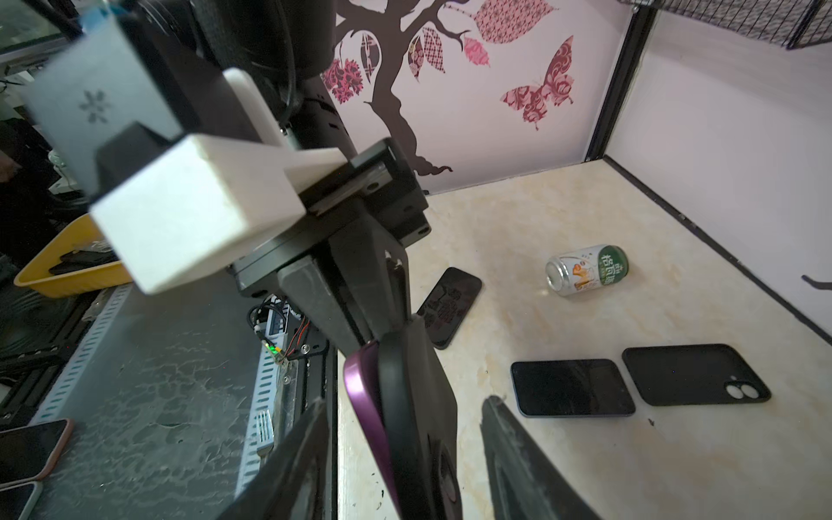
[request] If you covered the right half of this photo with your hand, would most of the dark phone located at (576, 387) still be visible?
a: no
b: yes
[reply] a
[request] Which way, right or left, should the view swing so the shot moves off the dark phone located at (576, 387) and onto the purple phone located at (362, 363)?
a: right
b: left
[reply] b
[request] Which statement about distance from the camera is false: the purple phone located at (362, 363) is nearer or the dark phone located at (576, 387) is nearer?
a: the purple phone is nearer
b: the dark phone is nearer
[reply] b
